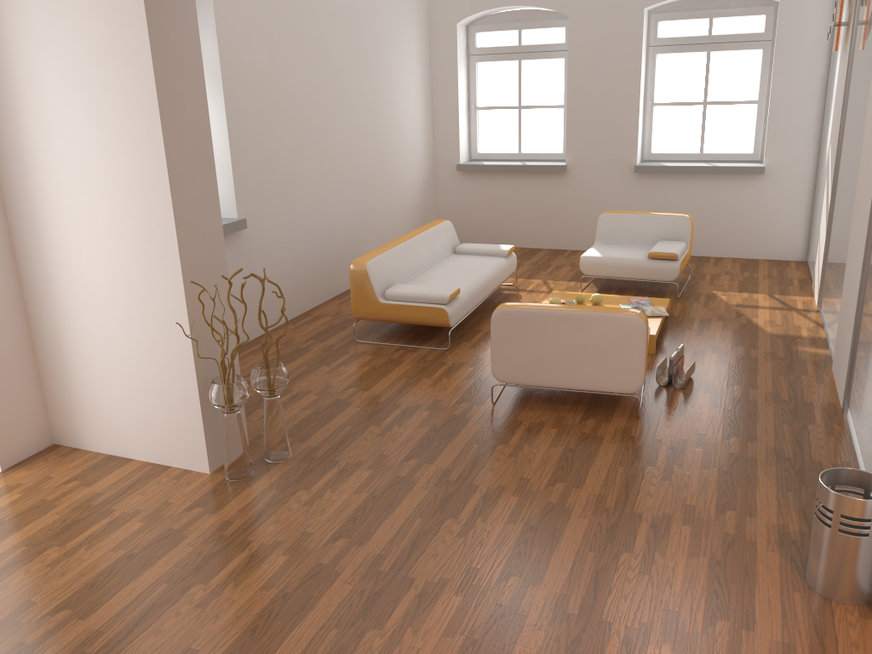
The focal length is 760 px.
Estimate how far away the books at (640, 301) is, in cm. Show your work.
Endpoints: (630, 301), (653, 302)
Actual size: about 19.2 cm
Size in the image = sqrt((653 - 630)^2 + (302 - 301)^2) = 23 px
Depth = focal length * actual size / size in the image = 760 * 19.2 / 23 = 634.4 cm
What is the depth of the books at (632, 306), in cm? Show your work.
Endpoints: (618, 305), (642, 306)
Actual size: about 19.6 cm
Size in the image = sqrt((642 - 618)^2 + (306 - 305)^2) = 24 px
Depth = focal length * actual size / size in the image = 760 * 19.6 / 24 = 620.7 cm
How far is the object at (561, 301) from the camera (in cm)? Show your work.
Endpoints: (549, 301), (577, 302)
Actual size: about 22.8 cm
Size in the image = sqrt((577 - 549)^2 + (302 - 301)^2) = 28 px
Depth = focal length * actual size / size in the image = 760 * 22.8 / 28 = 618.9 cm
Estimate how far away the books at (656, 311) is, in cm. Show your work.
Endpoints: (643, 311), (667, 310)
Actual size: about 18.6 cm
Size in the image = sqrt((667 - 643)^2 + (311 - 310)^2) = 24 px
Depth = focal length * actual size / size in the image = 760 * 18.6 / 24 = 589.0 cm
